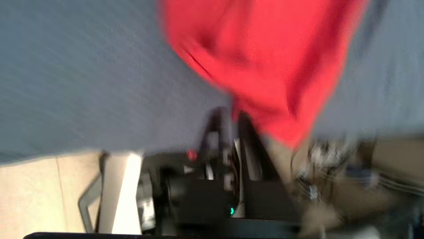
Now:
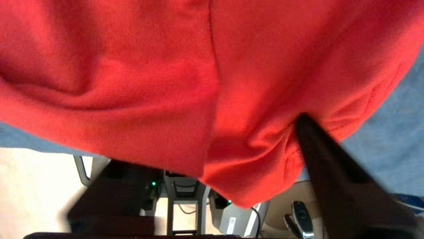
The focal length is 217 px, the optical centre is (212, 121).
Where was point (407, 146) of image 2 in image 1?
[352, 95]
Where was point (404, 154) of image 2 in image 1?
[352, 101]
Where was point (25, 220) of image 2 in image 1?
out of view
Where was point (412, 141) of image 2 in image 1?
[354, 92]
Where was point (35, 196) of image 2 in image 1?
out of view
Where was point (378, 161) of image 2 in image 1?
[342, 109]
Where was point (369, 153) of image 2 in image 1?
[338, 104]
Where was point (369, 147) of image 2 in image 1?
[337, 100]
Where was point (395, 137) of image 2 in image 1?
[346, 91]
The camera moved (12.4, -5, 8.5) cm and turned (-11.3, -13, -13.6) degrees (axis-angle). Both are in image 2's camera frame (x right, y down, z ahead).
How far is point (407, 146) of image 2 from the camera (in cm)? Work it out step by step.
Same point in image 1: (352, 95)
Lens distortion: small
Without the rotation = (352, 95) rotated by (11.3, 13, 13.6) degrees = (450, 89)
Shift in y = 89 - 146 = -57 px
Pixels from centre = 89 - 121 = -32 px
Depth = (focal length × move down - pixels from centre × move ahead) / shift = (217 × (-5) - (-32) × 8.5) / (-57) = (-1085 - (-272)) / (-57) = -813 / (-57) = 14.3 cm
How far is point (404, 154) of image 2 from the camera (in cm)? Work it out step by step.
Same point in image 1: (352, 101)
Lens distortion: small
Without the rotation = (352, 101) rotated by (11.3, 13, 13.6) degrees = (447, 97)
Shift in y = 97 - 154 = -57 px
Pixels from centre = 97 - 121 = -24 px
Depth = (focal length × move down - pixels from centre × move ahead) / shift = (217 × (-5) - (-24) × 8.5) / (-57) = (-1085 - (-204)) / (-57) = -881 / (-57) = 15.5 cm
